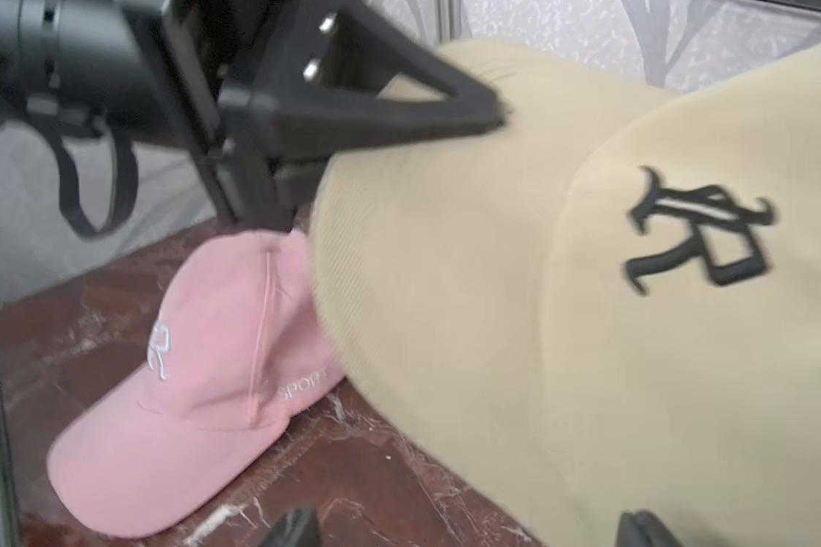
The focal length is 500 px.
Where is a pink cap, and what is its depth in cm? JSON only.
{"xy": [202, 399], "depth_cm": 38.2}
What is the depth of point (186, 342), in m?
0.380
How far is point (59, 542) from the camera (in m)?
0.366
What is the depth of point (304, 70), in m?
0.154
